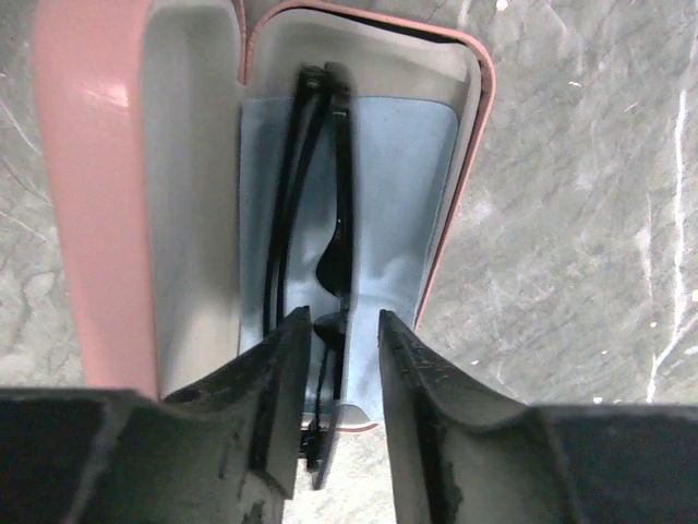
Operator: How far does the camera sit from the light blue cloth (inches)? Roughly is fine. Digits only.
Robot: 6
